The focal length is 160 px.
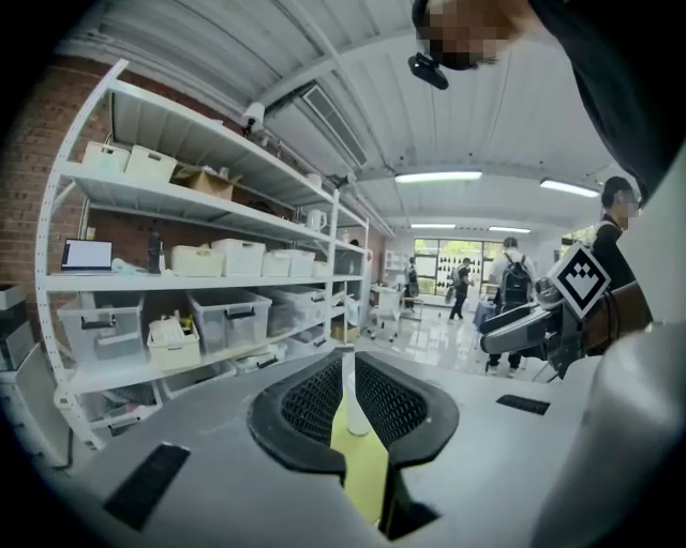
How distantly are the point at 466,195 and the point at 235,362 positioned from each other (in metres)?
4.359

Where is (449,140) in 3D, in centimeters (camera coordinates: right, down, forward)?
(132.4, -174.2, 156.4)

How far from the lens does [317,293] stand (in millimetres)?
1402

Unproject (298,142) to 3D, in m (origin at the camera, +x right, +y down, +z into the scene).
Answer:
(-0.592, -1.553, 1.578)

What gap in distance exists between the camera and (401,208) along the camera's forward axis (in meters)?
4.044

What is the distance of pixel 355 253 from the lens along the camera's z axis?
2.678 metres

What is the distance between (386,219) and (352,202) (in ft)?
6.066

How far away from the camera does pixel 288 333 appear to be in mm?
1189

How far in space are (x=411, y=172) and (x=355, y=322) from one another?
226.1 cm

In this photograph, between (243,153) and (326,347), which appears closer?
(243,153)

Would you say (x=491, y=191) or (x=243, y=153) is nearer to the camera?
(x=243, y=153)

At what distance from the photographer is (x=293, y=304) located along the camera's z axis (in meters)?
1.208

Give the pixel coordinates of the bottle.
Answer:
(349, 415)

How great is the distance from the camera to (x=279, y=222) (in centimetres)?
106.2

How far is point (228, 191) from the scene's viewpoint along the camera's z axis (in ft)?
2.638

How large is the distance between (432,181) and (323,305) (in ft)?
9.641

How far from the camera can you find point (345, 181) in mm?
2091

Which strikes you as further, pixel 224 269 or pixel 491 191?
pixel 491 191
